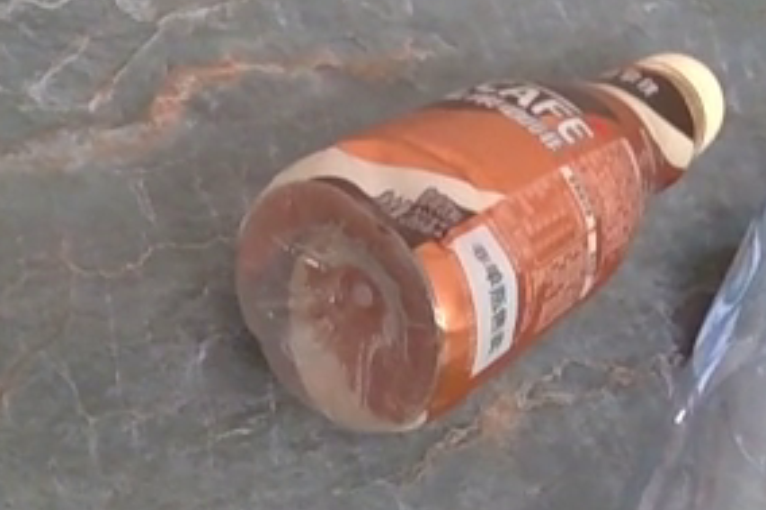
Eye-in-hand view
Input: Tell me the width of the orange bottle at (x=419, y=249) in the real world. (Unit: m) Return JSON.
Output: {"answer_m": 0.054}
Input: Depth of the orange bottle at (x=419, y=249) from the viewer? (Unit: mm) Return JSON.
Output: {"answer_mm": 196}
